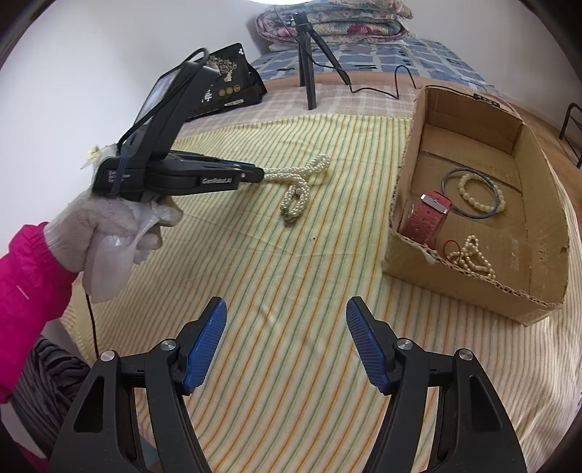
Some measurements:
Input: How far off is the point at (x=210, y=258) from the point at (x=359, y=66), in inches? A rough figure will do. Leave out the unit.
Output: 26
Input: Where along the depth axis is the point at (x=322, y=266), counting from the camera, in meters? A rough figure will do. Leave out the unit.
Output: 0.19
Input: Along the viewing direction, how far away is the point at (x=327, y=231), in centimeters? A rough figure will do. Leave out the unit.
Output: 21
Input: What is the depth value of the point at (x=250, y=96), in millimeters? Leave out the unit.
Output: 410
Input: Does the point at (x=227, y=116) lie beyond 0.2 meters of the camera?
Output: Yes
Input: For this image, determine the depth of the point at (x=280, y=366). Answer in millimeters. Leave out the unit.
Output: 156
